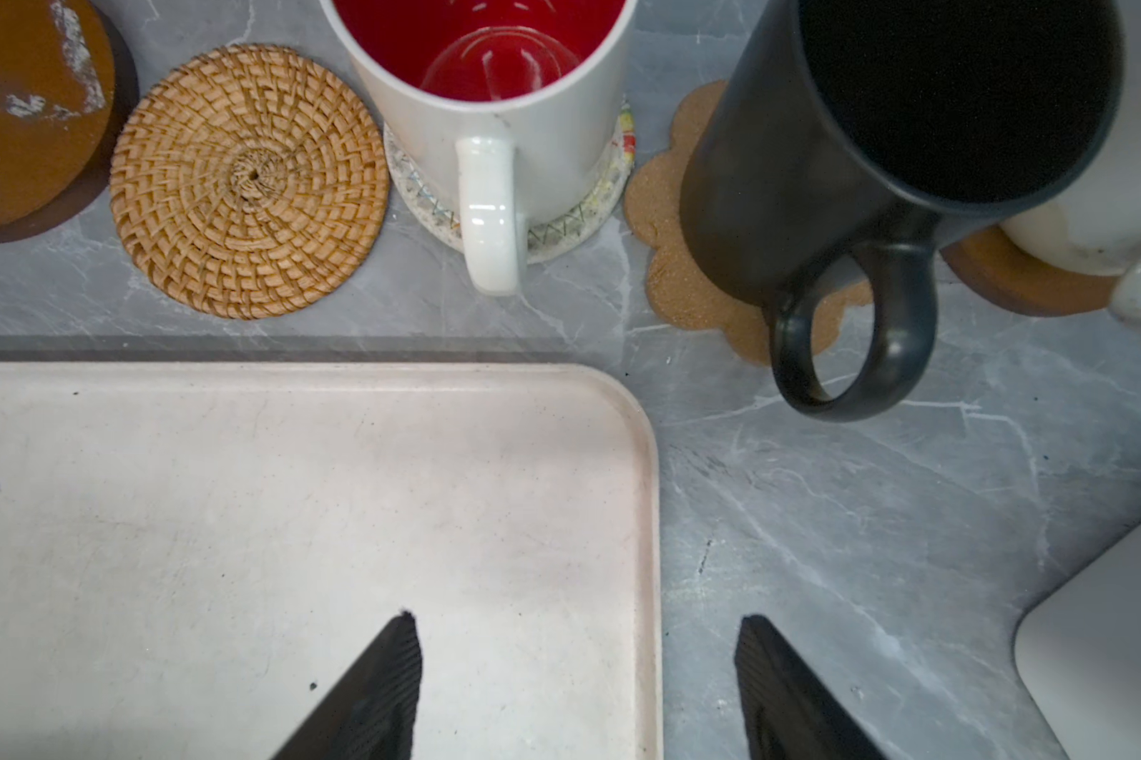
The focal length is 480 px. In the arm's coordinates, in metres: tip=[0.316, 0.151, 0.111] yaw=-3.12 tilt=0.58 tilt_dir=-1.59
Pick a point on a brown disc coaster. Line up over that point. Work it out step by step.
Brown disc coaster: pixel (686, 297)
Spot straight below the gripper: (575, 531)
Gap right in the picture ≈ 0.045 m
Gap up in the picture ≈ 0.088 m
Picture right, in the arm's axes = (cos(yaw), sin(yaw)) = (cos(-3.12), sin(-3.12)) = (-1.000, -0.022)
Picture up, in the arm's axes = (-sin(yaw), cos(yaw)) = (0.022, -1.000)
Move = gap right · picture right + gap up · picture up = 0.045 · (-1.000, -0.022) + 0.088 · (0.022, -1.000) = (-0.043, -0.089) m
Goal = tip + move = (0.316, 0.151) + (-0.043, -0.089) = (0.273, 0.062) m
Distance to move = √((-0.043)² + (-0.089)²) = 0.099 m
Lined up before the move (within 0.02 m)? 0.099 ≥ 0.02, so no
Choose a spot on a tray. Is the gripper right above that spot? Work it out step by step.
Tray: pixel (181, 530)
Spot straight below the gripper: (575, 531)
Gap right in the picture ≈ -0.150 m
Gap up in the picture ≈ 0.001 m
Picture right, in the arm's axes = (cos(yaw), sin(yaw)) = (cos(-3.12), sin(-3.12)) = (-1.000, -0.022)
Picture up, in the arm's axes = (-sin(yaw), cos(yaw)) = (0.022, -1.000)
Move = gap right · picture right + gap up · picture up = -0.150 · (-1.000, -0.022) + 0.001 · (0.022, -1.000) = (0.150, 0.002) m
Goal = tip + move = (0.316, 0.151) + (0.150, 0.002) = (0.466, 0.153) m
Distance to move = √(0.150² + 0.002²) = 0.150 m
Lined up (within 0.02 m)? 0.150 ≥ 0.02, so no
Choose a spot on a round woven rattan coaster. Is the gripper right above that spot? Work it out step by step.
Round woven rattan coaster: pixel (247, 163)
Spot straight below the gripper: (575, 531)
Gap right in the picture ≈ -0.134 m
Gap up in the picture ≈ 0.138 m
Picture right, in the arm's axes = (cos(yaw), sin(yaw)) = (cos(-3.12), sin(-3.12)) = (-1.000, -0.022)
Picture up, in the arm's axes = (-sin(yaw), cos(yaw)) = (0.022, -1.000)
Move = gap right · picture right + gap up · picture up = -0.134 · (-1.000, -0.022) + 0.138 · (0.022, -1.000) = (0.137, -0.135) m
Goal = tip + move = (0.316, 0.151) + (0.137, -0.135) = (0.453, 0.016) m
Distance to move = √(0.137² + (-0.135)²) = 0.192 m
Lined up (within 0.02 m)? 0.192 ≥ 0.02, so no
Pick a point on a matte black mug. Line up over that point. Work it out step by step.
Matte black mug: pixel (943, 56)
Spot straight below the gripper: (575, 531)
Gap right in the picture ≈ 0.113 m
Gap up in the picture ≈ 0.146 m
Picture right, in the arm's axes = (cos(yaw), sin(yaw)) = (cos(-3.12), sin(-3.12)) = (-1.000, -0.022)
Picture up, in the arm's axes = (-sin(yaw), cos(yaw)) = (0.022, -1.000)
Move = gap right · picture right + gap up · picture up = 0.113 · (-1.000, -0.022) + 0.146 · (0.022, -1.000) = (-0.110, -0.148) m
Goal = tip + move = (0.316, 0.151) + (-0.110, -0.148) = (0.206, 0.003) m
Distance to move = √((-0.110)² + (-0.148)²) = 0.184 m
Lined up before the move (within 0.02 m)? 0.184 ≥ 0.02, so no
